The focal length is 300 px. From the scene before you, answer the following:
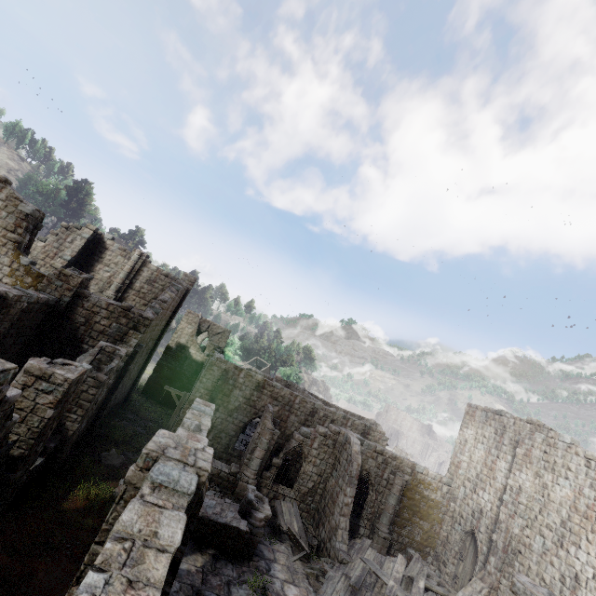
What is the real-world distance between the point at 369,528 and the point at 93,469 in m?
17.6

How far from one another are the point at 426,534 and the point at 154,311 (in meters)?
25.0

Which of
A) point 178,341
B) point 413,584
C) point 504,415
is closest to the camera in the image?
point 413,584

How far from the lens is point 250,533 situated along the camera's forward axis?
13602mm

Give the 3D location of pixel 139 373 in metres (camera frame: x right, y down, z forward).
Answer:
(-14.53, 6.94, 27.27)

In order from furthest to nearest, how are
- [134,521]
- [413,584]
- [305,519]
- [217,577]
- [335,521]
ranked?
[305,519], [335,521], [413,584], [217,577], [134,521]

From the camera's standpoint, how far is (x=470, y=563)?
19234 mm

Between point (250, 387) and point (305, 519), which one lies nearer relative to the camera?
point (305, 519)

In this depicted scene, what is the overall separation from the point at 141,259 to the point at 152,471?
2738 cm

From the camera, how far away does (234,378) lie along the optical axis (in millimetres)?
23328

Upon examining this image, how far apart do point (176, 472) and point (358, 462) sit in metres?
16.4

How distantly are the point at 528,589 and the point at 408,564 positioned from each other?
37.5 feet

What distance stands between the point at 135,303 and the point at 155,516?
27770mm

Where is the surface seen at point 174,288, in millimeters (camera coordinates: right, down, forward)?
(-10248, -812, 24750)

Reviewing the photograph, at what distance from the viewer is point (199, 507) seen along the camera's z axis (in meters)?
5.79

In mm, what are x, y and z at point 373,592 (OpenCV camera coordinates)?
(3472, 13484, 13633)

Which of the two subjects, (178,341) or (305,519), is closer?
(305,519)

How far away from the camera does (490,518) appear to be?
19172mm

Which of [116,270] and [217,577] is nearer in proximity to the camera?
[217,577]

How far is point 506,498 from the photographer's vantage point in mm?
18406

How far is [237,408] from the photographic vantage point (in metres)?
23.1

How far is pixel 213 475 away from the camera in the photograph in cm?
1877

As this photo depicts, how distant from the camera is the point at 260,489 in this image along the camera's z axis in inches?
758
